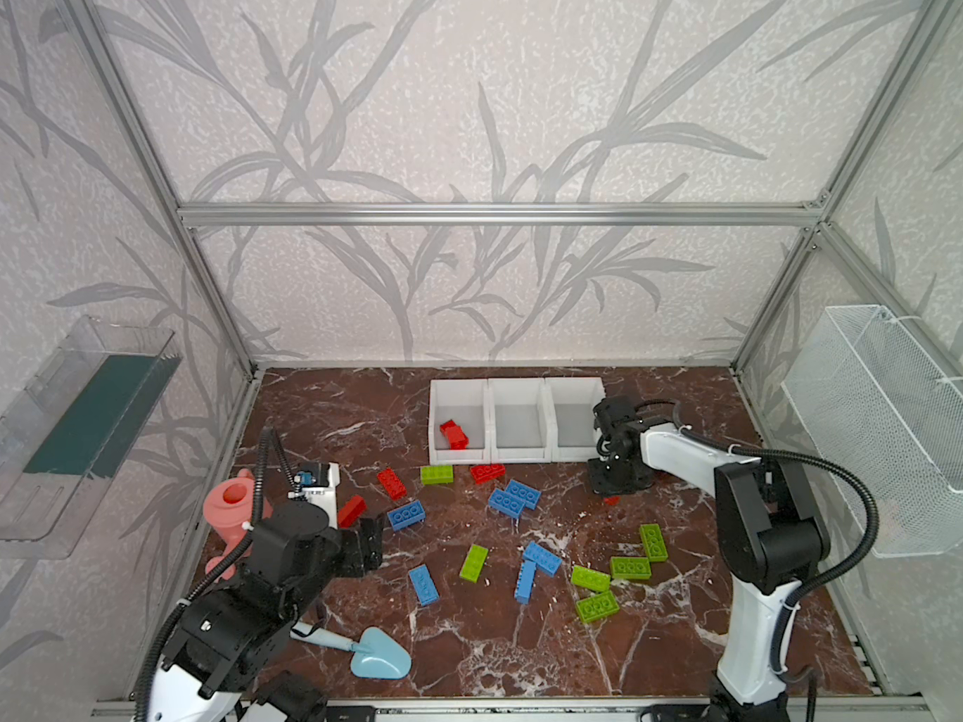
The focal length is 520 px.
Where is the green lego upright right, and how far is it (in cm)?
(656, 551), 91.6 cm
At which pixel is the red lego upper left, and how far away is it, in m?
(396, 488), 0.998 m
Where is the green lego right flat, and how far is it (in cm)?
(622, 566), 89.6 cm
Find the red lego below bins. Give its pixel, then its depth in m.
(484, 473), 1.021 m
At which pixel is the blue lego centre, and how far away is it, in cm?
(546, 559), 91.3 cm
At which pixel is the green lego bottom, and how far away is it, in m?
(589, 609), 0.853 m
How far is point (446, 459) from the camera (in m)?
1.027
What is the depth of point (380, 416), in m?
1.138
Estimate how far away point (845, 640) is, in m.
0.842
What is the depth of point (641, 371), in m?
1.222
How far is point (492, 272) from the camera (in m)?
1.089
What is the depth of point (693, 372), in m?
1.227
